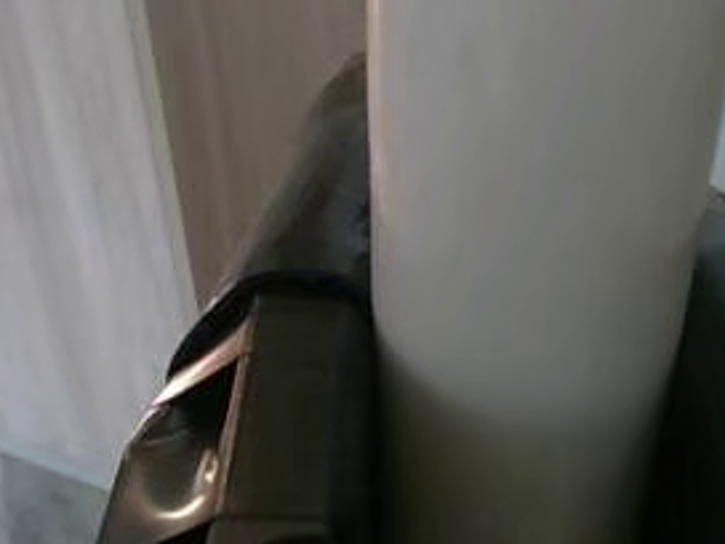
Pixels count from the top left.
Check whether the spot at pixel <470, 126> lies at a greater depth than the spot at pixel <123, 326>. Format: JSON -> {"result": false}
What's farther from the viewpoint: the spot at pixel <249, 92> or the spot at pixel <606, 497>? Format: JSON -> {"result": "spot at pixel <249, 92>"}
How far is the broom handle located at <555, 36> located from the spot at pixel <470, 126>? (in inches) Format: JSON -> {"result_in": 0.3}
What's the depth to the broom handle located at <555, 36>? (in inches) Format: JSON -> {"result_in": 2.2}
please estimate depth for the spot at pixel <531, 353>
(in inches) Format: JSON -> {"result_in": 2.6}
